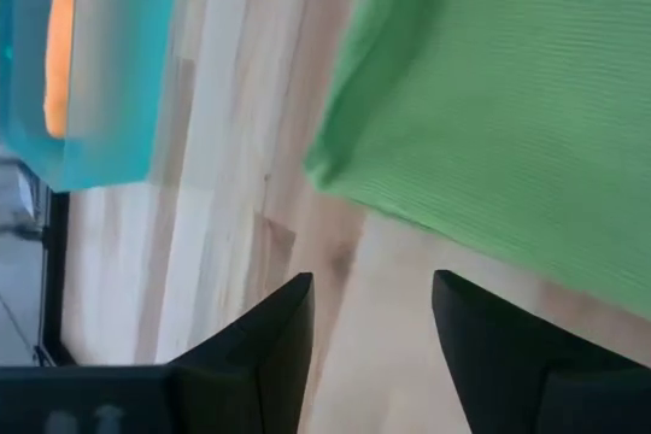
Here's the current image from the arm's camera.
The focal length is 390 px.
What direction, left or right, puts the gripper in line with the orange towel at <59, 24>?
left
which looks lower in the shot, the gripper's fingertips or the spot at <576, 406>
the spot at <576, 406>
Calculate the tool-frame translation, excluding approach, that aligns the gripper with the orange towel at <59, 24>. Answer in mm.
left 255 millimetres / up 102 millimetres
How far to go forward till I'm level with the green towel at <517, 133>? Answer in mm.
~63 millimetres
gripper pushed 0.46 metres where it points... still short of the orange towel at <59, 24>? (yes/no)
no
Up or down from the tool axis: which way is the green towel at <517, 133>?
up
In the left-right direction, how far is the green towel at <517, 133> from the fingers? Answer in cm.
right 6 centimetres
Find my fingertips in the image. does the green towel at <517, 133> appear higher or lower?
higher
